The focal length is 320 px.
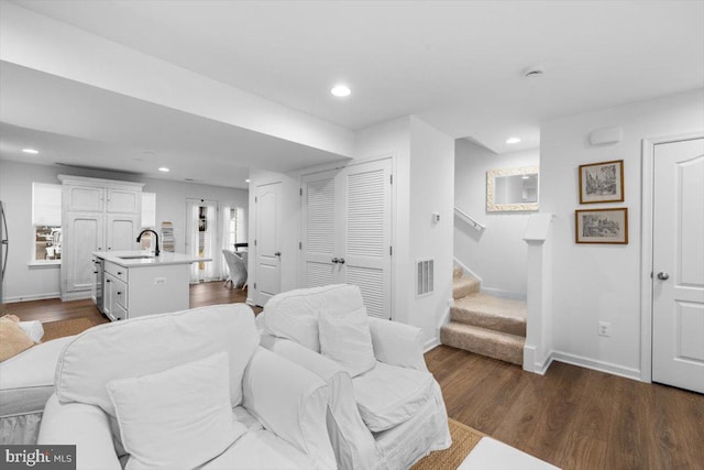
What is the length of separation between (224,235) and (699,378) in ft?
27.5

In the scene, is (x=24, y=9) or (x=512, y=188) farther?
(x=512, y=188)

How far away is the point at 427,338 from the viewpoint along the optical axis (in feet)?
11.4

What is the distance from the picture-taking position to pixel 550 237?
326cm

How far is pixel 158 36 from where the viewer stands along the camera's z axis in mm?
2002

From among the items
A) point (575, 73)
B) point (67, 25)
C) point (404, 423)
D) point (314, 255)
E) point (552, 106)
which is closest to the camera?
point (404, 423)

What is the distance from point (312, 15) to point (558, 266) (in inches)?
125

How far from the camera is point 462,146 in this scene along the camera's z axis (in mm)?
5113

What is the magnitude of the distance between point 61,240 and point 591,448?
770cm

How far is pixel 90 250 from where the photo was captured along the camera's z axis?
5.79m

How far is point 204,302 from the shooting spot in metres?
5.77

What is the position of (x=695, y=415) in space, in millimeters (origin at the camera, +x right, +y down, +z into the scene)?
(2439, 1280, 2268)

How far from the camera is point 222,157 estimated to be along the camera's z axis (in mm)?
3779

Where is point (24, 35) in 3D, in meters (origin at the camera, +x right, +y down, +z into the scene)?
(-1.80, -1.09, 1.75)

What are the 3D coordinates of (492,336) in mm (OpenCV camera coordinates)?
(1476, 1065, 3363)

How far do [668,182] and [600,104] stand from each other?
0.88 metres

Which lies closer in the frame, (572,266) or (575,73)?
(575,73)

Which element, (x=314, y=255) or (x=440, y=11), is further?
(x=314, y=255)

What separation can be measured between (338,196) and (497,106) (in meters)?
1.90

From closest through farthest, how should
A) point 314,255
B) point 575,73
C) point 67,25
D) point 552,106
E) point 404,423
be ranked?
point 404,423, point 67,25, point 575,73, point 552,106, point 314,255

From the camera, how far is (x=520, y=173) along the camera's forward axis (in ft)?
14.8

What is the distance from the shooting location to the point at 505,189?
4.68 meters

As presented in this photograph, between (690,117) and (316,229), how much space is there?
12.2 ft
